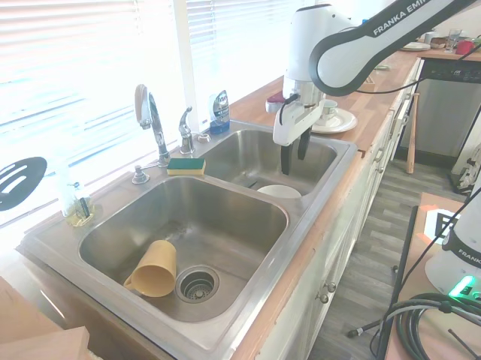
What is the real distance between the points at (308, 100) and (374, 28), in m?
0.196
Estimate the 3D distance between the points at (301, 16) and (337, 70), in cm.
15.4
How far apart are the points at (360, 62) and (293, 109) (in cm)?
16.7
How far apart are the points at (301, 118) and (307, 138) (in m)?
0.105
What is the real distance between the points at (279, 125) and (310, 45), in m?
0.160
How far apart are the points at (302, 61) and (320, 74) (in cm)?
10.3
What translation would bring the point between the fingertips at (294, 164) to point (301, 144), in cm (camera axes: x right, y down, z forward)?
2.0, -5.2, 0.7
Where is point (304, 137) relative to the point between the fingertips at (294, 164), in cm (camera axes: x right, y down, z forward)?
2.5, -6.8, -0.7
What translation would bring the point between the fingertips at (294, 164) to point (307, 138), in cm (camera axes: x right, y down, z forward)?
3.2, -6.6, -0.9
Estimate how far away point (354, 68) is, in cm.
46.9
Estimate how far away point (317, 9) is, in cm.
53.8
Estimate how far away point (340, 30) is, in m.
0.548
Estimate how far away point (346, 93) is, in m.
0.505
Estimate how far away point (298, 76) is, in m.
0.598
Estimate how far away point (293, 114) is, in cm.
60.3
